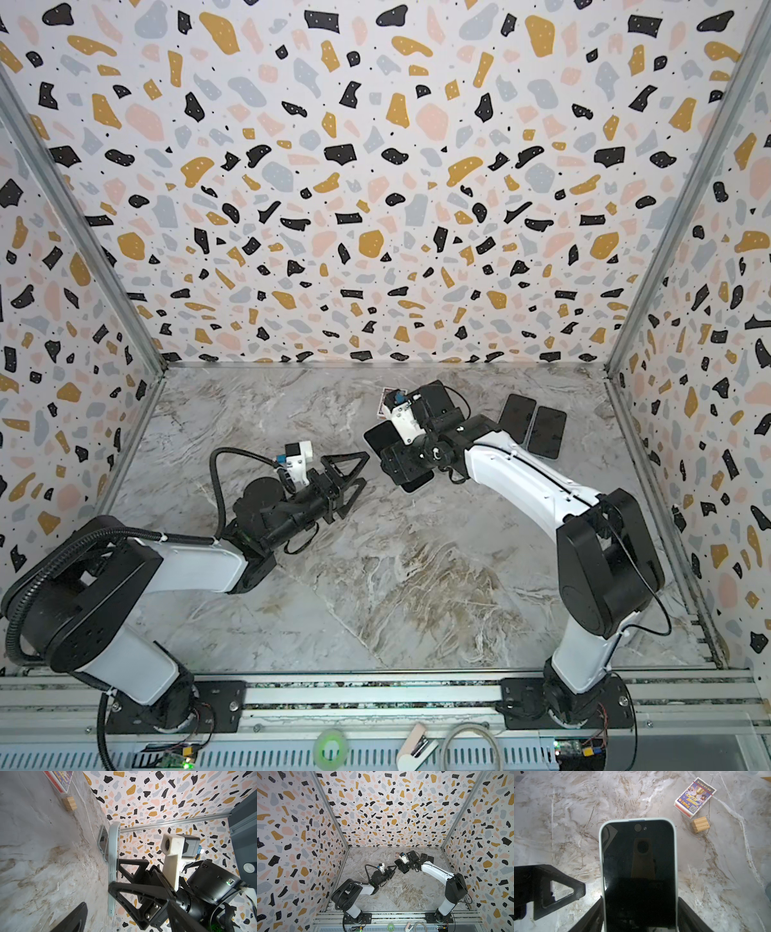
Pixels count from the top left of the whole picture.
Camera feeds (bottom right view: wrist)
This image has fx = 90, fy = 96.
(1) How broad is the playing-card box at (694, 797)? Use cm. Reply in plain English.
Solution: I'd say 5.9 cm.
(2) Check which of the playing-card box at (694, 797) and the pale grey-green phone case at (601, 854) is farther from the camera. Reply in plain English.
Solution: That would be the playing-card box.
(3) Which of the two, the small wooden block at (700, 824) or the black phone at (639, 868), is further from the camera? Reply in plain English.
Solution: The small wooden block.
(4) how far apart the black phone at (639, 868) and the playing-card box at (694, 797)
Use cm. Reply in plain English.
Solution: 24.6 cm
